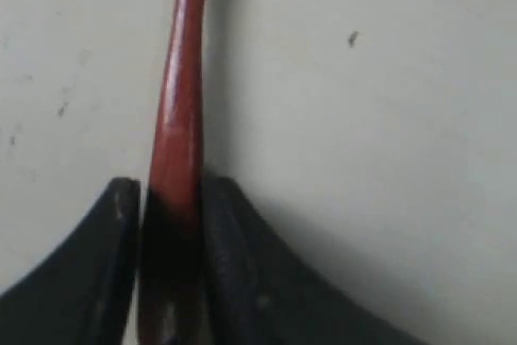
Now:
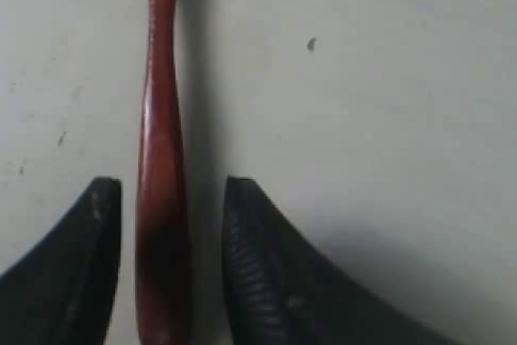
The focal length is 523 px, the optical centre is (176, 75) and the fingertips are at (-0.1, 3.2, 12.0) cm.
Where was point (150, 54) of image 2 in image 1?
[176, 32]
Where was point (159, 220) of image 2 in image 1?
[172, 217]
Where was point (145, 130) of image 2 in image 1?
[163, 118]
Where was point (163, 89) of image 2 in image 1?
[187, 76]
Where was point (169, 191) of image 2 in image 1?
[185, 188]
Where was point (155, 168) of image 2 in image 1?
[171, 162]
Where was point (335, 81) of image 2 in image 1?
[371, 84]
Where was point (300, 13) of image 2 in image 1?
[345, 1]
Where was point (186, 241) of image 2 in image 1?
[198, 245]
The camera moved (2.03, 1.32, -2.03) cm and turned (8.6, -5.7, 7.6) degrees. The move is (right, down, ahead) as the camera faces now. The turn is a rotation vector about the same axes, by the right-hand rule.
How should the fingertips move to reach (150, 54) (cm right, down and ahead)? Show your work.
In image 1: (176, 32)
Lens distortion: small
With the camera's turn undone = (176, 32) rotated by (-8.6, 5.7, -7.6) degrees = (228, 107)
Disparity in x = 228 - 150 = 78 px
Pixels from centre = 228 - 176 = 52 px
Depth = (focal length × move right - pixels from centre × move ahead) / disparity = (523 × 2.03 - 52 × (-2.03)) / 78 = (1061.69 - (-105.56)) / 78 = 1167.25 / 78 = 15.0 cm
Right of the camera = (x - centre x) × depth / focal length = (150 - 176) × 15.0 / 523 = -0.7 cm
Down from the camera = (y - centre y) × depth / focal length = (54 - 75) × 15.0 / 523 = -0.6 cm
From the fingertips = (right, down, depth) - fingertips = (-0.7, -0.6, 15.0) - (-0.1, 3.2, 12.0) = (-0.6, -3.8, 3.0) cm
If I closed now, would that point be between the fingertips? no
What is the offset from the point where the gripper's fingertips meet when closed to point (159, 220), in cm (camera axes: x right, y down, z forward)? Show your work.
In image 1: (172, 217)
Lens distortion: small
With the camera's turn undone = (172, 217) rotated by (-8.6, 5.7, -7.6) degrees = (251, 302)
Disparity in x = 251 - 159 = 92 px
Pixels from centre = 251 - 176 = 75 px
Depth = (focal length × move right - pixels from centre × move ahead) / disparity = (523 × 2.03 - 75 × (-2.03)) / 92 = (1061.69 - (-152.25)) / 92 = 1213.94 / 92 = 13.2 cm
Right of the camera = (x - centre x) × depth / focal length = (159 - 176) × 13.2 / 523 = -0.4 cm
Down from the camera = (y - centre y) × depth / focal length = (220 - 75) × 13.2 / 523 = 3.7 cm
From the fingertips = (right, down, depth) - fingertips = (-0.4, 3.7, 13.2) - (-0.1, 3.2, 12.0) = (-0.3, 0.5, 1.2) cm
If I closed now, would that point be between the fingertips? maybe
